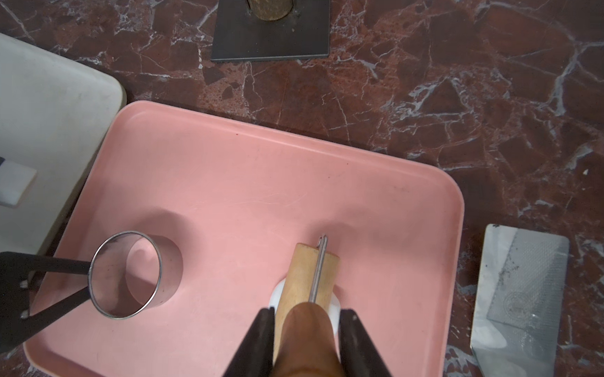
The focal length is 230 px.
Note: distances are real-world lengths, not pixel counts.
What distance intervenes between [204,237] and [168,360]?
109mm

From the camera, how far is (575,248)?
0.204 m

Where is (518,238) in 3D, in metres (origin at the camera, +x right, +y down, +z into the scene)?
(0.183, 0.039, 0.196)

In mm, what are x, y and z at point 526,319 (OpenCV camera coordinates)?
(186, 101, 193)

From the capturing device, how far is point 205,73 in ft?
0.937

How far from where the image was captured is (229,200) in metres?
0.247

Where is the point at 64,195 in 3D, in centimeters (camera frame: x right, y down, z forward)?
(-27.2, 0.7, 27.1)

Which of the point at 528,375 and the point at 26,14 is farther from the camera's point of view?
the point at 26,14

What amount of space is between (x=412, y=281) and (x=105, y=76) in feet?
1.330

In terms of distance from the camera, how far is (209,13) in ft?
0.992

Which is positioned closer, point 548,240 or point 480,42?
point 548,240

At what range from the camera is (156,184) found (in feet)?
0.856

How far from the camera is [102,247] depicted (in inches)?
8.55

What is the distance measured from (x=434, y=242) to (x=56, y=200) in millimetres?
409

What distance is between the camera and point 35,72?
1.031ft

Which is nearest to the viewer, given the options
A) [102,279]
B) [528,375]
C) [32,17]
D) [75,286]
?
[528,375]

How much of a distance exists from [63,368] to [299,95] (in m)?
0.348

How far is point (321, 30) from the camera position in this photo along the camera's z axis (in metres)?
0.273

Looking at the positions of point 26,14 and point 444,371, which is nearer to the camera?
point 444,371

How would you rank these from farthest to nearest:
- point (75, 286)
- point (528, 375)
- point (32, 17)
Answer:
point (32, 17) > point (75, 286) > point (528, 375)

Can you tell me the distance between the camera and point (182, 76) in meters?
0.289

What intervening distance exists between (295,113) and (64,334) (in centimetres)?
31.8

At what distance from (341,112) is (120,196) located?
0.260 metres
